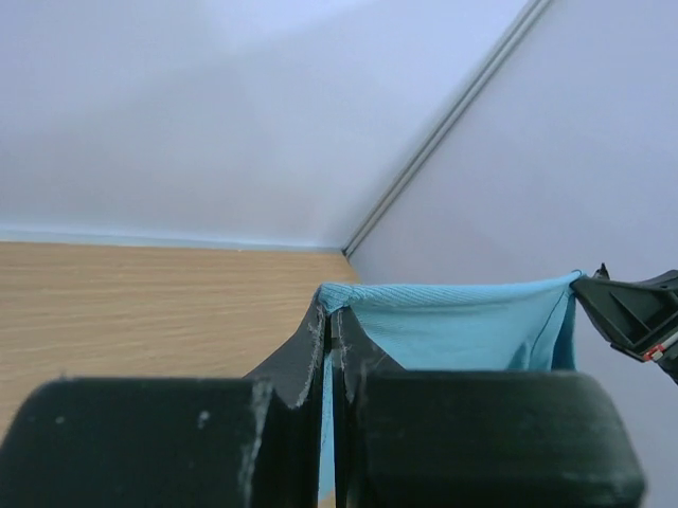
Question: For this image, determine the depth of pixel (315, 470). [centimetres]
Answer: about 6.2 cm

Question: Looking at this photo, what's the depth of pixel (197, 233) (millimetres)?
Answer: about 881 mm

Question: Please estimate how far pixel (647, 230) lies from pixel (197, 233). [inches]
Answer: about 33.7 in

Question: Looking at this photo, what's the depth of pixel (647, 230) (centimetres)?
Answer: about 72.1 cm

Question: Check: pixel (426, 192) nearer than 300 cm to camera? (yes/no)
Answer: yes

